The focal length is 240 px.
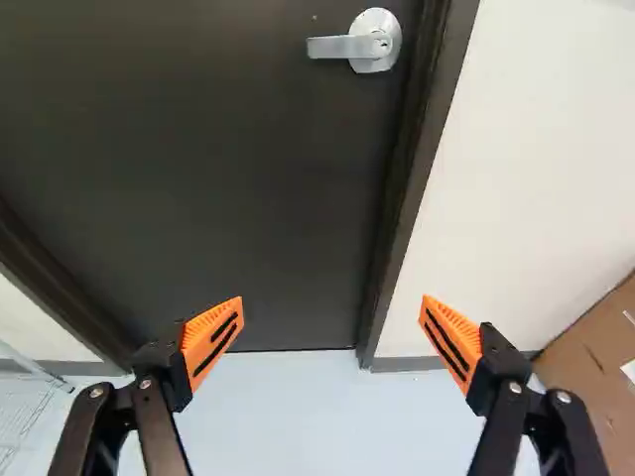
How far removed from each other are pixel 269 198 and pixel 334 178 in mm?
155

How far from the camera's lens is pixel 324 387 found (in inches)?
33.47

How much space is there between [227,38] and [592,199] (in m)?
0.757

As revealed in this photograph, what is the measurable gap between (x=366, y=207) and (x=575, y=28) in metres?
0.414

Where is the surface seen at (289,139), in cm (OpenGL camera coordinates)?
(-7.0, 21.0, -45.6)

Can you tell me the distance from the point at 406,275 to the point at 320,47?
507 mm

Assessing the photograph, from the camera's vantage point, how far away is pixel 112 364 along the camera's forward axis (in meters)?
0.827

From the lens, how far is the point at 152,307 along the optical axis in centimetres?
77.6

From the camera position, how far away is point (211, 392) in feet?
2.728

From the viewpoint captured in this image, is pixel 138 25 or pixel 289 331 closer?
pixel 138 25

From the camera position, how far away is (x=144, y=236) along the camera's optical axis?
59.6 centimetres

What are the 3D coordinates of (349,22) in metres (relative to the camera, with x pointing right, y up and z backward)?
(0.037, 0.342, -0.352)

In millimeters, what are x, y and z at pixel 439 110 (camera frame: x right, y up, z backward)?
(172, 208, -354)

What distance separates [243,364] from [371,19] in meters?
1.044

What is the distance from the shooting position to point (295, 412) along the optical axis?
79.0 centimetres

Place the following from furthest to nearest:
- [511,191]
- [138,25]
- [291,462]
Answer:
[291,462] > [511,191] > [138,25]

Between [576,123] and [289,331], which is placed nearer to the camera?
[576,123]

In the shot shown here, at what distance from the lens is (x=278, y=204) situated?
54.7 cm

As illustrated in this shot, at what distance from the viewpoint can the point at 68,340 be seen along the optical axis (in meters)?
0.783

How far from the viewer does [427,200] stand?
477 millimetres

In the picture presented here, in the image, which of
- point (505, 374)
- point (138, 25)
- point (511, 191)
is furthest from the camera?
point (511, 191)

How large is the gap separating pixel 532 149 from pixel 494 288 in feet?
1.283

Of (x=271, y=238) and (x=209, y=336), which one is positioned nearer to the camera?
(x=209, y=336)
